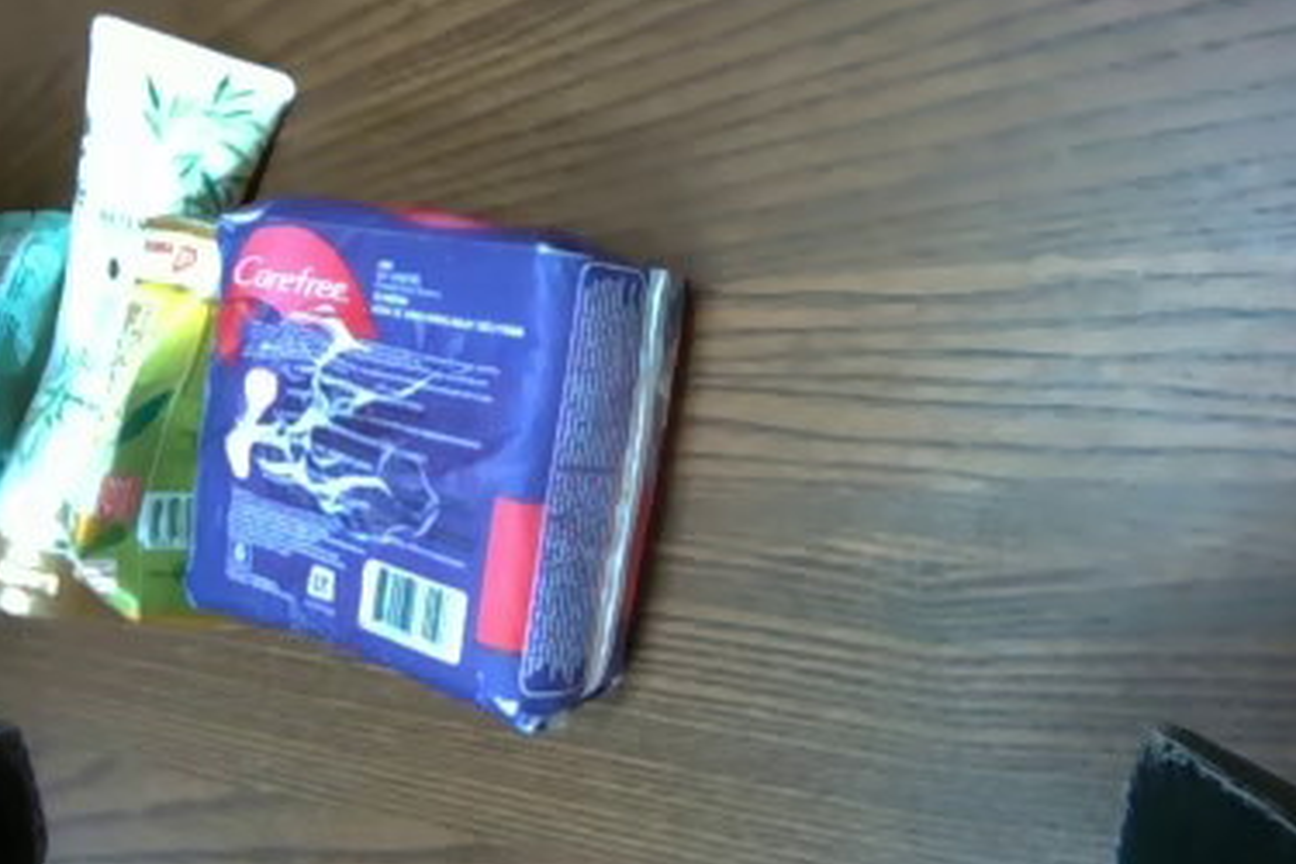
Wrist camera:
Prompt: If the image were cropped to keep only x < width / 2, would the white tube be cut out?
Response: no

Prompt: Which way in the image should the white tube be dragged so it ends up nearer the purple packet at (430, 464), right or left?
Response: right

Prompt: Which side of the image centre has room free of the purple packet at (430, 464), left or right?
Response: right

